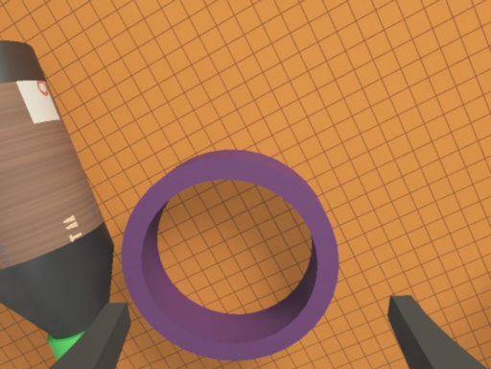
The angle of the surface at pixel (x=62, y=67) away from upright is 90°.
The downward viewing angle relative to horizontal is 76°.
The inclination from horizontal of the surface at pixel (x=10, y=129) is 46°.
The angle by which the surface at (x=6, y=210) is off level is 20°.
